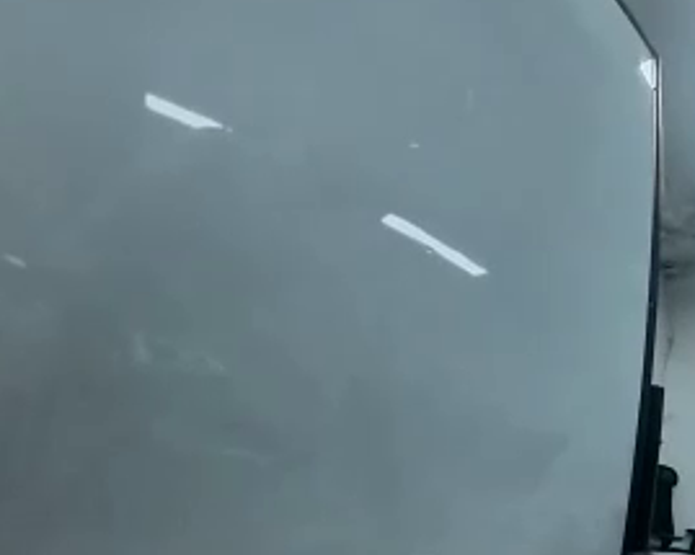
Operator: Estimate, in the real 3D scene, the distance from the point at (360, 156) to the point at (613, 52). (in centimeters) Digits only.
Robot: 45.4
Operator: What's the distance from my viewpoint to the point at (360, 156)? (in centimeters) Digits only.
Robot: 22.3
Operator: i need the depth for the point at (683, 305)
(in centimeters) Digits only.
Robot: 277.3
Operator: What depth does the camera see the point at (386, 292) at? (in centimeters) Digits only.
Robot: 21.4
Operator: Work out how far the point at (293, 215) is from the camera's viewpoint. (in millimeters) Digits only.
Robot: 201
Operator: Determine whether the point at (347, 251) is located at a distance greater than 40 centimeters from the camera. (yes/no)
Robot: no
